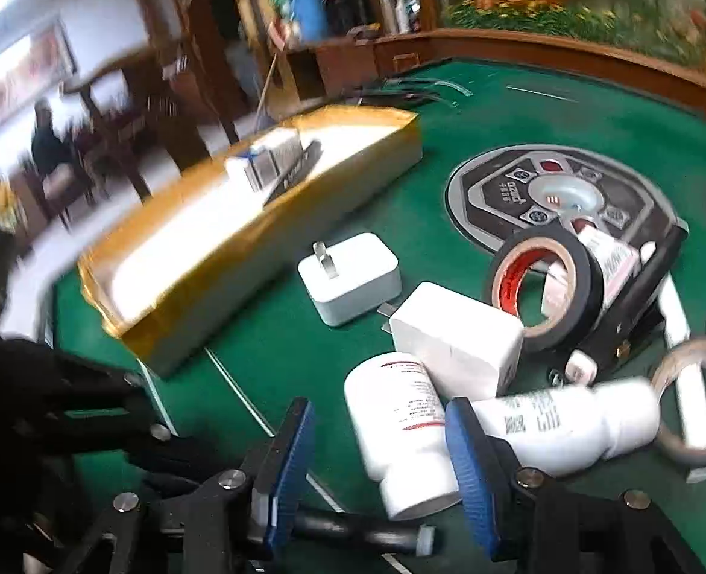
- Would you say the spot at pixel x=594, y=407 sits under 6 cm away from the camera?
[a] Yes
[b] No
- b
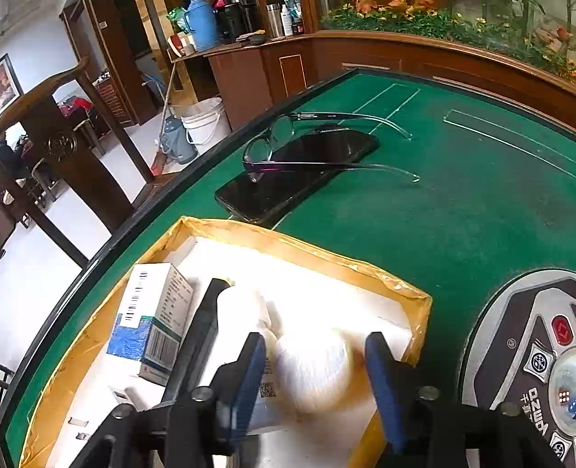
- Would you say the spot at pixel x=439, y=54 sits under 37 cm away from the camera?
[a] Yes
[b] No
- b
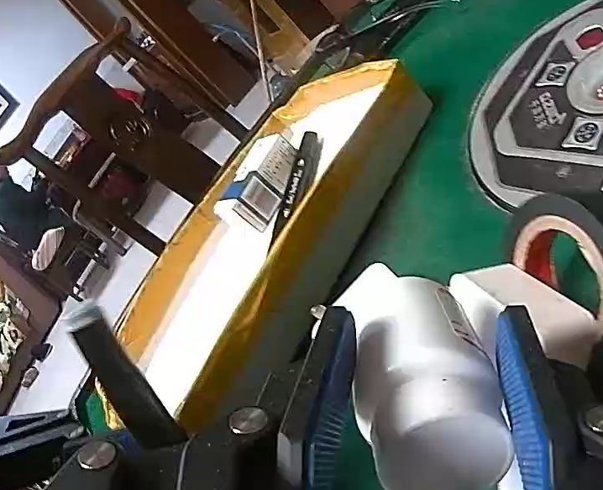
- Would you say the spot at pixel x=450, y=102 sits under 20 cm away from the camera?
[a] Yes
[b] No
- b
